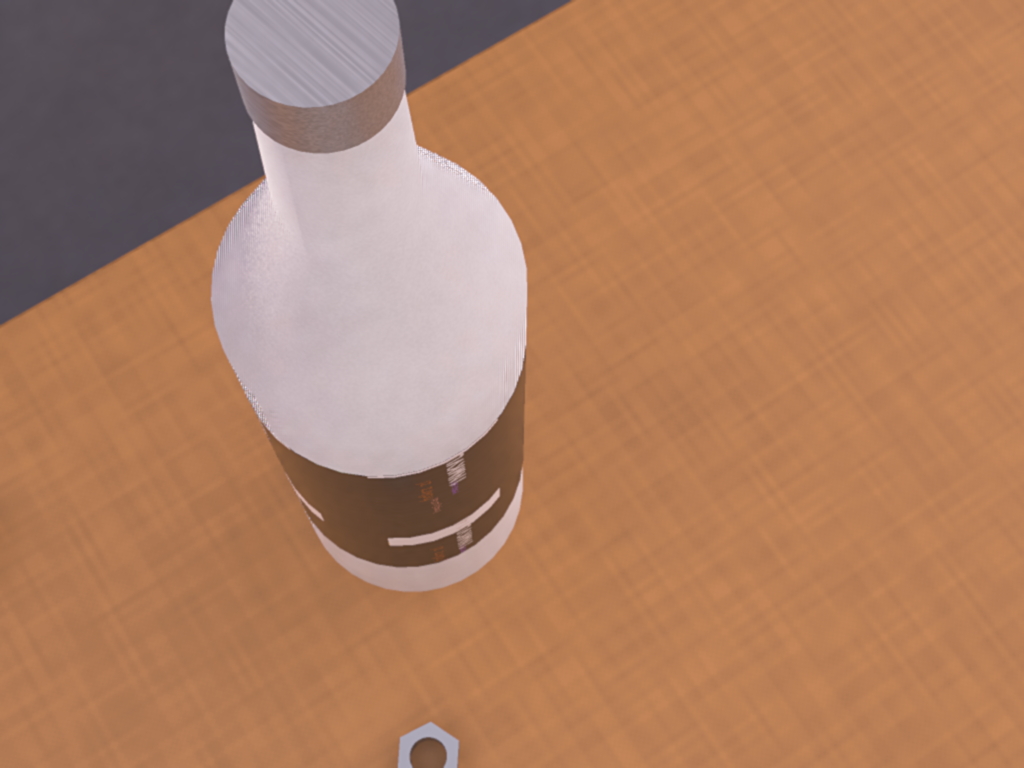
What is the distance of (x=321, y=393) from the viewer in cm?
36.0

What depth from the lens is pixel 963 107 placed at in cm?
60.5

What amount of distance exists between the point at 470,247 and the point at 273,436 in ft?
0.29

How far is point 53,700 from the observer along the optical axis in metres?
0.53

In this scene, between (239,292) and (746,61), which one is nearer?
(239,292)

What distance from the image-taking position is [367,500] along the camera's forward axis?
1.403 feet

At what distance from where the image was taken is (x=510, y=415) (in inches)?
16.68

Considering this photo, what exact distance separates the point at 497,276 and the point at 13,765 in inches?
10.80

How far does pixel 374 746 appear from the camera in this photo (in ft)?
1.73

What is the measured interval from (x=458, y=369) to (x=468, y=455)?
0.05 m

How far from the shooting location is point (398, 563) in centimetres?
50.2

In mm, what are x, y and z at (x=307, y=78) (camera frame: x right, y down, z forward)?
(-35, -52, 269)

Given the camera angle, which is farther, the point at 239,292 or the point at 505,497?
the point at 505,497

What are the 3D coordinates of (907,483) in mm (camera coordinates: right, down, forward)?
(139, 35, 558)

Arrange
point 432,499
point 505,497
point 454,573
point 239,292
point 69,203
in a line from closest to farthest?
point 239,292 < point 432,499 < point 505,497 < point 454,573 < point 69,203

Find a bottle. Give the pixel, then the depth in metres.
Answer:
(371, 302), 0.337 metres

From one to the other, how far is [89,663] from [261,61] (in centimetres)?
32.2

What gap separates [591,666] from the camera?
1.762ft
